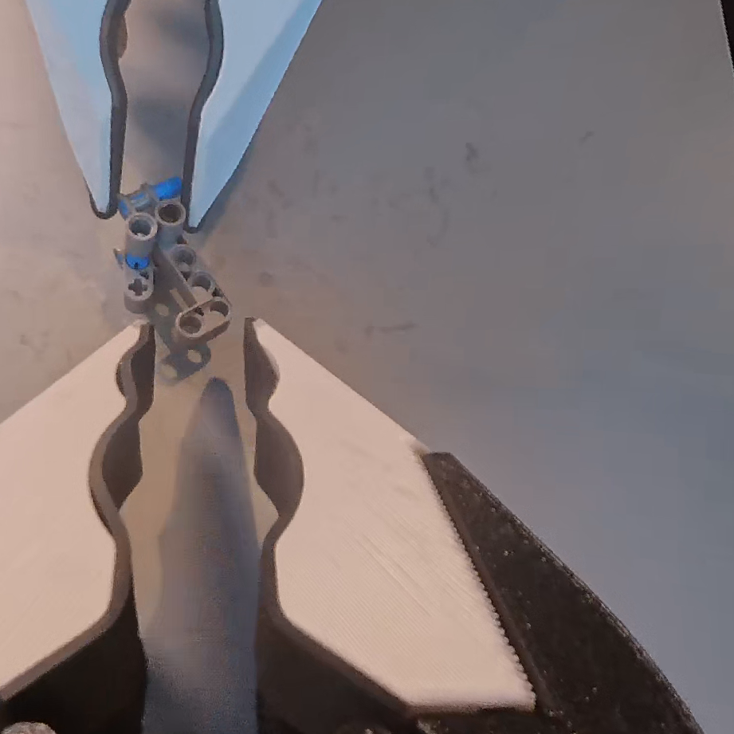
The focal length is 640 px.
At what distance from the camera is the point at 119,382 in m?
0.11

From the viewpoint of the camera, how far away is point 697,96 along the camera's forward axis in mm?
272

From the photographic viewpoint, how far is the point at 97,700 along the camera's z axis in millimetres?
64

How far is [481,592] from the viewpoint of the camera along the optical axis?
7.9 cm

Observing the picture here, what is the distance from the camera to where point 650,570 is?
7.70 inches

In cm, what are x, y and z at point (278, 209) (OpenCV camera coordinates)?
(-3.0, -4.7, 19.5)

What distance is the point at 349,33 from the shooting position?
0.752 ft

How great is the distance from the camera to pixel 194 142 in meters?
0.14

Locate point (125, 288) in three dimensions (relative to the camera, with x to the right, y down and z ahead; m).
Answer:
(-0.064, -0.020, 0.158)

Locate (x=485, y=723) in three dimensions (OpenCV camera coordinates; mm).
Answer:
(10, 35, 65)

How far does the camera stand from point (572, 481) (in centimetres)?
19.7

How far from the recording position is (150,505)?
0.497 feet
